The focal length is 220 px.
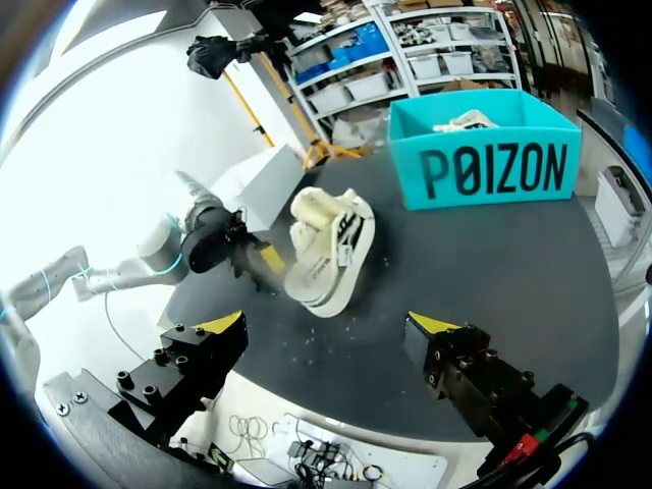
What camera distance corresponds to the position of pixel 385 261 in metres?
0.363

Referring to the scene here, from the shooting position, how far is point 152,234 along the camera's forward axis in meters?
0.309

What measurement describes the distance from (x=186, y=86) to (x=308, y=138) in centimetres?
157.2

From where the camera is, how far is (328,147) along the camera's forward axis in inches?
89.82

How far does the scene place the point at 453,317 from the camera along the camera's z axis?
244 millimetres

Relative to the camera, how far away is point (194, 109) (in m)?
1.412

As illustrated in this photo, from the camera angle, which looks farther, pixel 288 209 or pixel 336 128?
pixel 336 128

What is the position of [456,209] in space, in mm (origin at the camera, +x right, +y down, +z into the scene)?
(248, -62, 357)

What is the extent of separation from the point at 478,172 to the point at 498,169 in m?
0.041

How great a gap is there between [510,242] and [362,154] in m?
2.199

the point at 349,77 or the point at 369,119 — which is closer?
the point at 349,77

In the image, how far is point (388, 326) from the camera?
0.283 m

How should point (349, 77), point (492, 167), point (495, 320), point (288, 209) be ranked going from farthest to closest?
point (349, 77)
point (288, 209)
point (492, 167)
point (495, 320)

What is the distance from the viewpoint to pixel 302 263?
0.361 metres

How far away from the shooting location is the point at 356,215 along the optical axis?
1.271ft

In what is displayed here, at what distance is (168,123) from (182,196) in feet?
5.441

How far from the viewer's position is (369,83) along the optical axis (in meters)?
1.643

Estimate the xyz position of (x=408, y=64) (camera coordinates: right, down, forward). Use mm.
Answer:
(748, -1645, 1389)

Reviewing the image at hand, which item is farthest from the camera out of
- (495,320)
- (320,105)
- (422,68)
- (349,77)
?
(320,105)

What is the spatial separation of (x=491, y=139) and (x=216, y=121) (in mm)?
2160

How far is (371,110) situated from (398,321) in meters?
2.489

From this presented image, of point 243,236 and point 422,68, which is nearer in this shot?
point 243,236

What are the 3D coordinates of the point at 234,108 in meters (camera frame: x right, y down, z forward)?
(-0.959, -1.380, 1.772)
